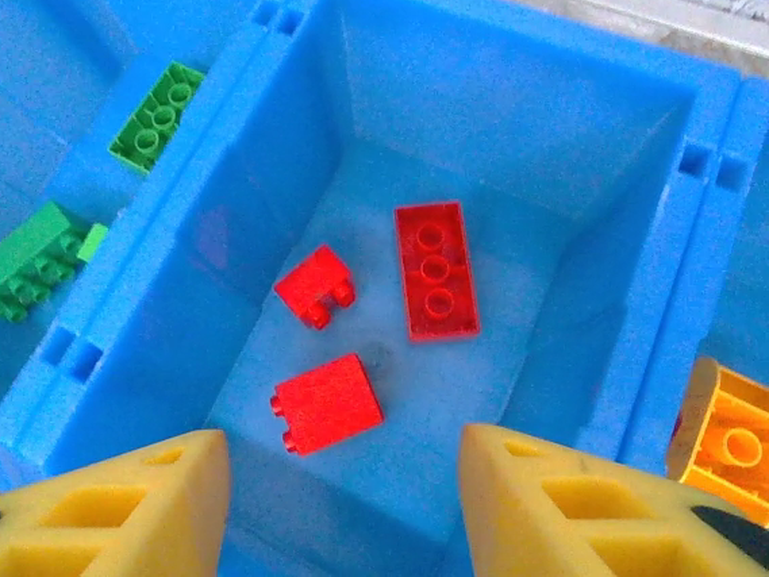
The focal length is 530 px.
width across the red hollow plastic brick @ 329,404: 1.5 inches
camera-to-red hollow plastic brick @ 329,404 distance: 8.7 inches
